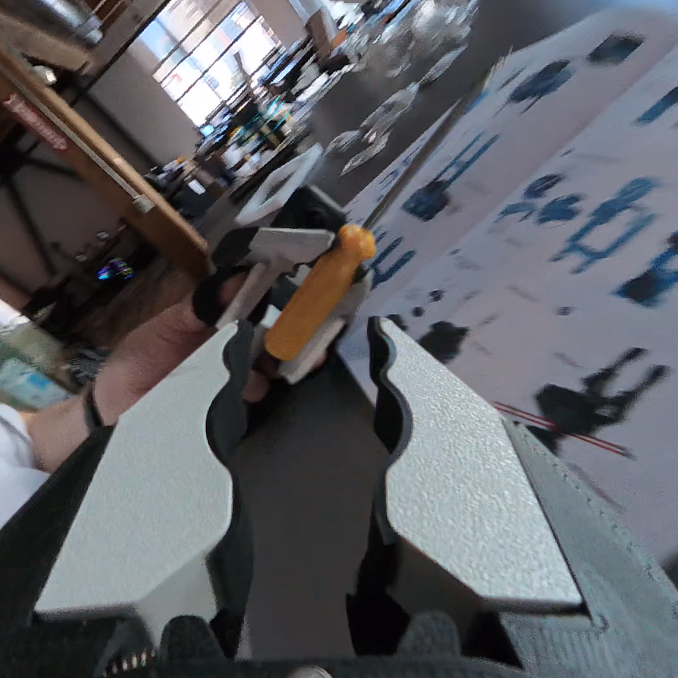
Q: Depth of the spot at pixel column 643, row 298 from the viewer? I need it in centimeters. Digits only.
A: 20
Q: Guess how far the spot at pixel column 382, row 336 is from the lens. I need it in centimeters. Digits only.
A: 12
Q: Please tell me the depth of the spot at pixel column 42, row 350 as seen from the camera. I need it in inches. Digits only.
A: 152
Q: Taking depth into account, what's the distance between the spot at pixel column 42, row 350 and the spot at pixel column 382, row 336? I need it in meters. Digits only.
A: 4.49
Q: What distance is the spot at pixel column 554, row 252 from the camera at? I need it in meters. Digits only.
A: 0.25
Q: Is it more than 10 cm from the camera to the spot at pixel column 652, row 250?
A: Yep
